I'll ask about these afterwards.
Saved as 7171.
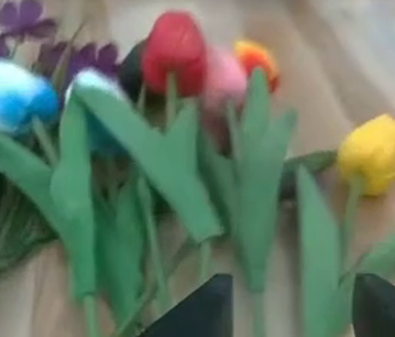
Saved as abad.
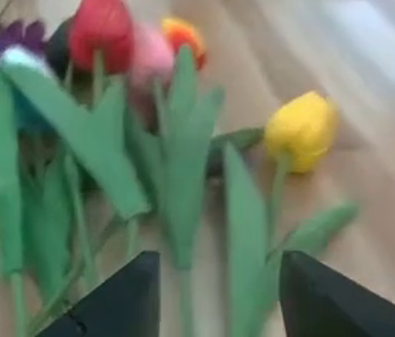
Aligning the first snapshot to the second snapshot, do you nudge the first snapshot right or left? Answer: left
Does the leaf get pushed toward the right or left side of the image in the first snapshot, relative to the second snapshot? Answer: right
